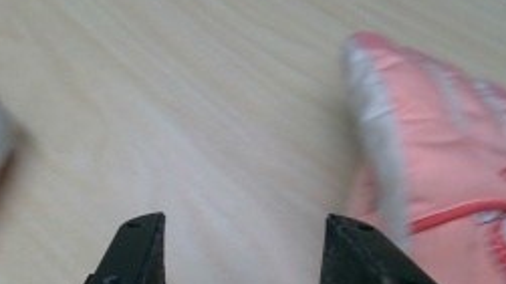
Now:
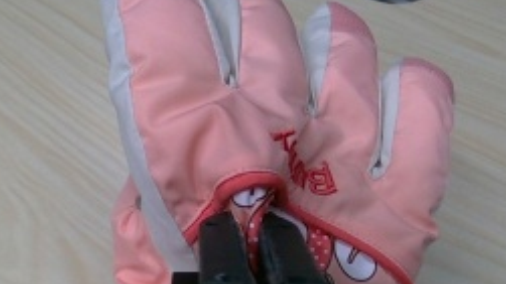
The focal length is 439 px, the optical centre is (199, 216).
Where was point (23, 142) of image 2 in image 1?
[142, 92]
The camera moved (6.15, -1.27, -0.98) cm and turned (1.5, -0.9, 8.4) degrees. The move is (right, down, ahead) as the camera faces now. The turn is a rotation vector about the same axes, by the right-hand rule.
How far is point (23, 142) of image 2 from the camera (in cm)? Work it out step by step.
In image 1: (142, 92)
Lens distortion: small
Without the rotation = (142, 92) rotated by (-1.5, 0.9, -8.4) degrees = (133, 114)
Shift in x = 133 - 23 = 110 px
Pixels from centre = 133 - 199 = -66 px
Depth = (focal length * move right - pixels from centre * move ahead) / shift = (439 * 6.15 - (-66) * (-0.98)) / 110 = (2699.85 - 64.68) / 110 = 2635.17 / 110 = 24.0 cm
